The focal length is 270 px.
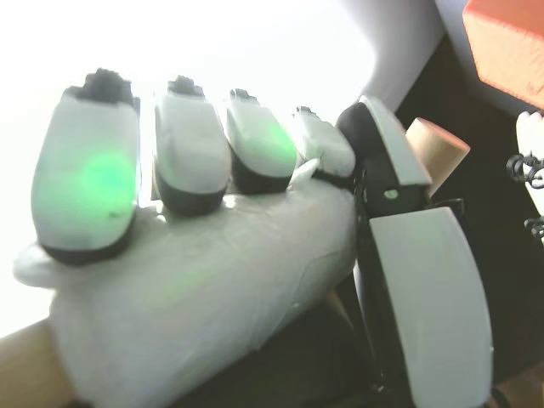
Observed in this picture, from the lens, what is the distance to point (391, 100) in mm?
445
